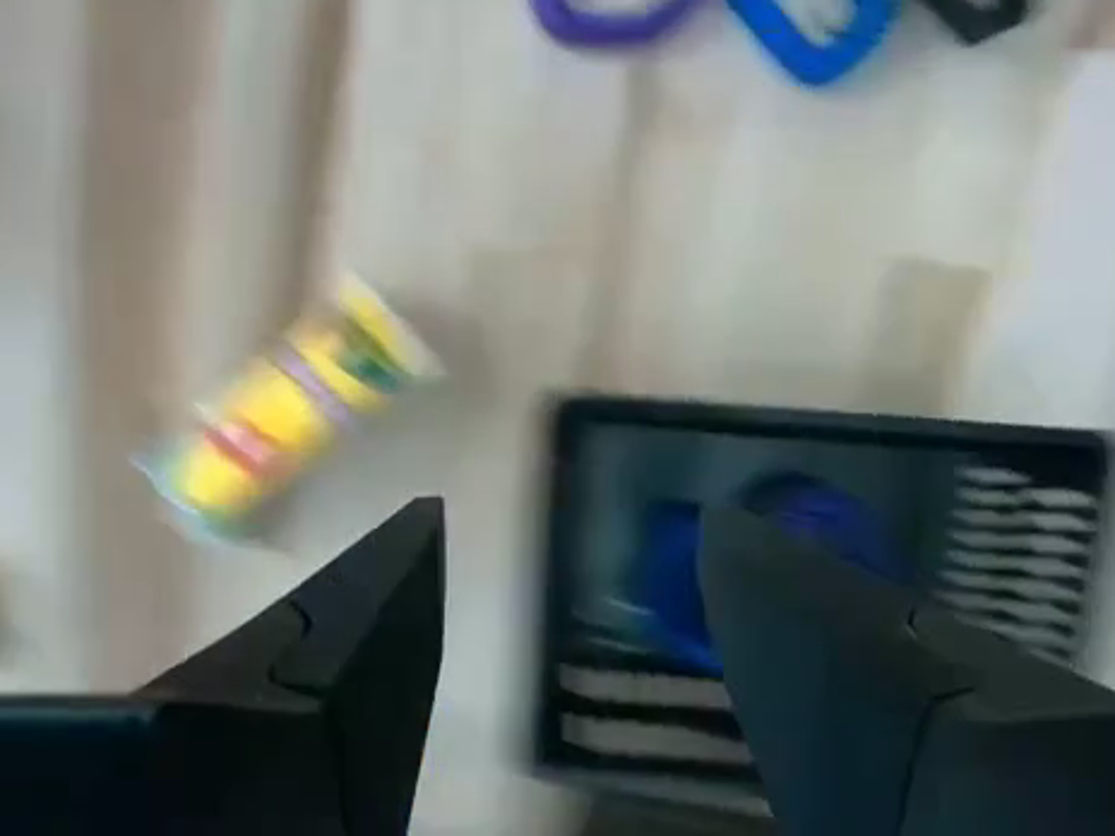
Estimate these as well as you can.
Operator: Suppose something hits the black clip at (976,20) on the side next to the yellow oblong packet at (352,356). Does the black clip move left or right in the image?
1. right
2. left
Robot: 1
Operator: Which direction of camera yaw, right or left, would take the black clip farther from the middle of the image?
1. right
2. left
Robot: 2
